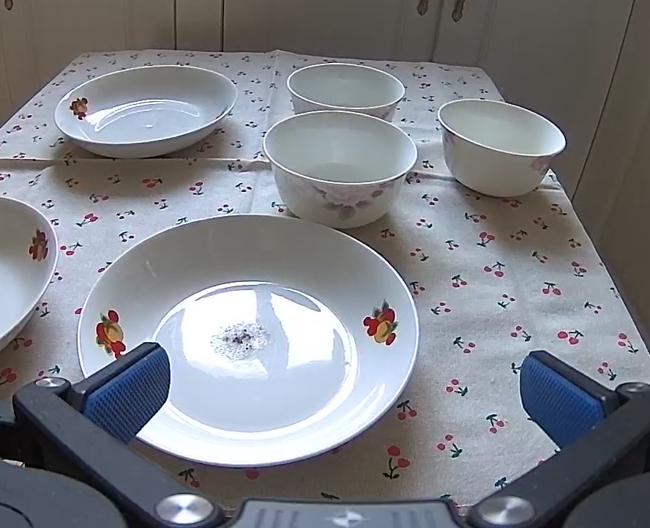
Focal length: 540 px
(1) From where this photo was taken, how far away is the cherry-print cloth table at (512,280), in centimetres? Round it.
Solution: Maybe 37 centimetres.
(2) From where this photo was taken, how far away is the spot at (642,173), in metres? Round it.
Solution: I'd say 0.87 metres.
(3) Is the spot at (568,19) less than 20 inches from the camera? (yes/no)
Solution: No.
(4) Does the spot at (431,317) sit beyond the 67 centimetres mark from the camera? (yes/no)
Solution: No.
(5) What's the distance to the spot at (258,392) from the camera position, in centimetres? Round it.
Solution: About 28 centimetres.
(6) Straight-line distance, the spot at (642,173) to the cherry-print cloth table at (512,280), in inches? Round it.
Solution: About 27 inches.
